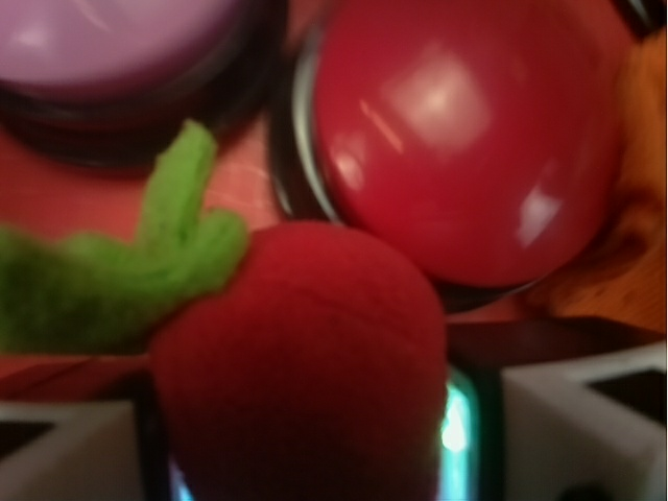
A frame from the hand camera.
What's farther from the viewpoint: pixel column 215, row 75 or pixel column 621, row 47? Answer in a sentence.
That would be pixel column 621, row 47.
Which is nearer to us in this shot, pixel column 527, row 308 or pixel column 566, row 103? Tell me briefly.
Pixel column 566, row 103, I think.
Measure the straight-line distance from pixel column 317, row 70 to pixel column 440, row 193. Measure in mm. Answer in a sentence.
That's roughly 32 mm.
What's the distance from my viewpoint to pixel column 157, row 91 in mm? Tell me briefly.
Close to 67 mm.
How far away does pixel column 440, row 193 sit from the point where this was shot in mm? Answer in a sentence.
Its depth is about 63 mm.
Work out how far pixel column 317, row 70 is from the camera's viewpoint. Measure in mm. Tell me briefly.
About 63 mm from the camera.
